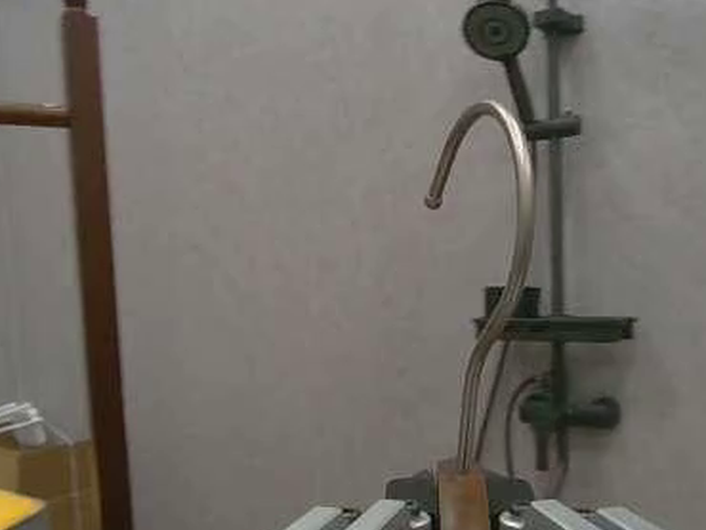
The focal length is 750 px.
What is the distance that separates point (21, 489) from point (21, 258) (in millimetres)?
683

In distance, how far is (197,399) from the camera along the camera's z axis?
2.08 m

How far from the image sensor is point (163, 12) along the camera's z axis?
7.043 ft

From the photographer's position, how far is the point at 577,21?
1377 millimetres

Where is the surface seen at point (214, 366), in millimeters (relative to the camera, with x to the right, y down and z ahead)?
(-369, 278, 2038)

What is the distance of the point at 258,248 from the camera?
1926 mm

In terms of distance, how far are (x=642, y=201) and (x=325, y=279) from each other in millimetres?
763

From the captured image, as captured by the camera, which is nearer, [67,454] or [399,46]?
[399,46]

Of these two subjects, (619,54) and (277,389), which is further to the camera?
(277,389)

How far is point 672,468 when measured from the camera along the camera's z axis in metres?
1.28

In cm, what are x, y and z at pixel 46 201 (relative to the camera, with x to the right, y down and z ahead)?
(-92.6, -19.0, 237.7)

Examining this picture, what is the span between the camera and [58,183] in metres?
2.35

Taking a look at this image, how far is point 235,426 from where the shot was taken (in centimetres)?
199.1

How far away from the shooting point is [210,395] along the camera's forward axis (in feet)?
6.73

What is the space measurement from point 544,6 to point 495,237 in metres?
0.45

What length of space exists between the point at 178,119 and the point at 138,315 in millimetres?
581

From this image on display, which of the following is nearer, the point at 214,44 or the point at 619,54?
the point at 619,54
